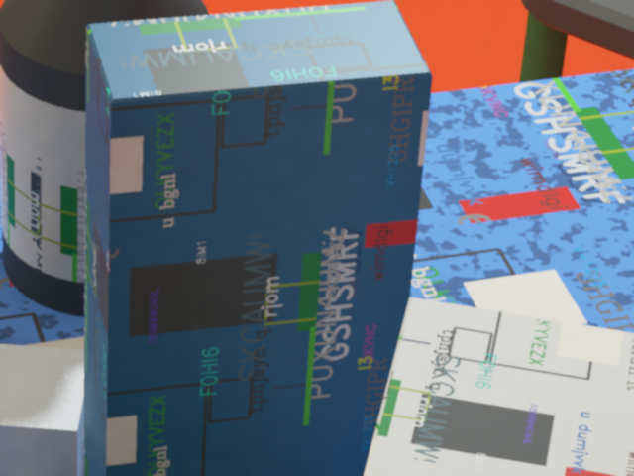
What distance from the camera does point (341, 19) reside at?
0.685m

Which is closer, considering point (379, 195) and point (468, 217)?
point (379, 195)

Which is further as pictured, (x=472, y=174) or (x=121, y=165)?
(x=472, y=174)

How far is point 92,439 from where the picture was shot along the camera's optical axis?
74.4 cm

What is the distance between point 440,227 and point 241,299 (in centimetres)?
23.2

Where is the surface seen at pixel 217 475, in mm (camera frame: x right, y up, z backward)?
(-29, -69, -733)

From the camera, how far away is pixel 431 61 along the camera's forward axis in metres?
2.399

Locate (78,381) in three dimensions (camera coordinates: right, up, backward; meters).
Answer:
(-0.074, -0.044, -0.782)

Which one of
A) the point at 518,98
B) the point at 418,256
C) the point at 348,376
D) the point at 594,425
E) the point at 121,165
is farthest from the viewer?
the point at 518,98

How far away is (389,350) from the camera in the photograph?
720mm

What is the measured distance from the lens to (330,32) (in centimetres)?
67.9

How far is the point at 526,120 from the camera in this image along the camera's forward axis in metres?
0.977

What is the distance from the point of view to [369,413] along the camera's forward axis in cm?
73.3

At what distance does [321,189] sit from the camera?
680 mm

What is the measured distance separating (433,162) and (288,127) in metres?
0.291

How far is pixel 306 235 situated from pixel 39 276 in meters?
0.196

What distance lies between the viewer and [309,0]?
2.476 metres

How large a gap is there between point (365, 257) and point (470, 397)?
0.437 ft

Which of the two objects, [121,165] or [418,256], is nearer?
[121,165]

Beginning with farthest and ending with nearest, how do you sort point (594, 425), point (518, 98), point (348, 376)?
point (518, 98) > point (348, 376) > point (594, 425)

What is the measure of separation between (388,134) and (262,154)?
3.5 centimetres

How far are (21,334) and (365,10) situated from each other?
22.1 cm

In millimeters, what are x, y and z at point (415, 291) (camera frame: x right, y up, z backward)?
(35, -19, -886)
